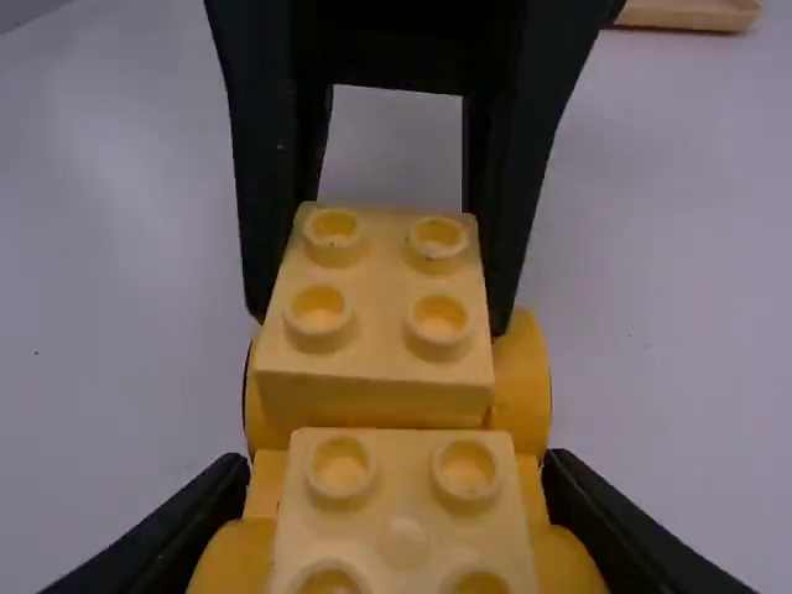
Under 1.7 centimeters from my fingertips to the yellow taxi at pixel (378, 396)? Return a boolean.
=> false
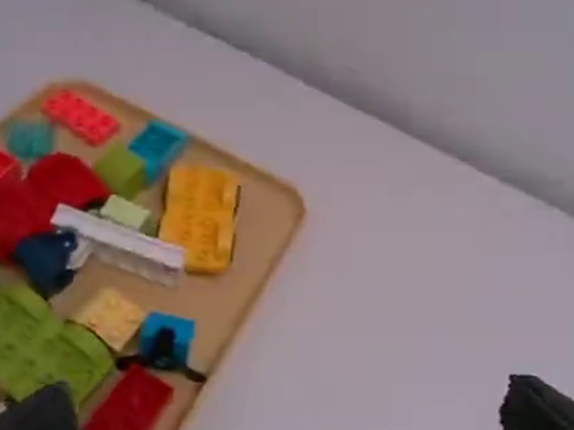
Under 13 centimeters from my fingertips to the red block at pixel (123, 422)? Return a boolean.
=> false
